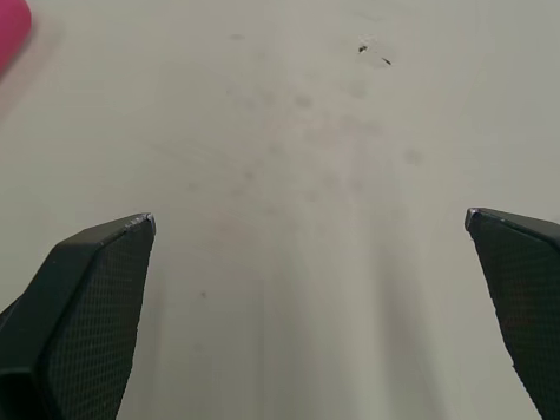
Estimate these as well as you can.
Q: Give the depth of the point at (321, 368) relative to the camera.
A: approx. 14.5 cm
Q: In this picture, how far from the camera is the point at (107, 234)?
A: approx. 8.0 cm
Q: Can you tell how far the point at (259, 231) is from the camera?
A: approx. 16.4 cm
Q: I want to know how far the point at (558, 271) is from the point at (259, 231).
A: approx. 10.5 cm
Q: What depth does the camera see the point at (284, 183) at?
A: approx. 17.5 cm
